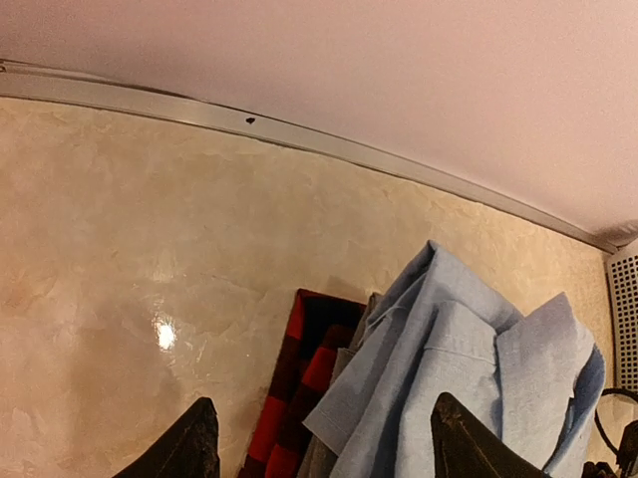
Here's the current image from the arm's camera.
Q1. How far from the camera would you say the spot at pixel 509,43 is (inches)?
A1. 6.9

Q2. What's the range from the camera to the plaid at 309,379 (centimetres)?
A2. 19.4

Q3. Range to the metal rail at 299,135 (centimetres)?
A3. 25.8

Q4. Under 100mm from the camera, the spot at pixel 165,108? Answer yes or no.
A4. No

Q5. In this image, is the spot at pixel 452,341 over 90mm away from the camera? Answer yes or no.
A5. Yes

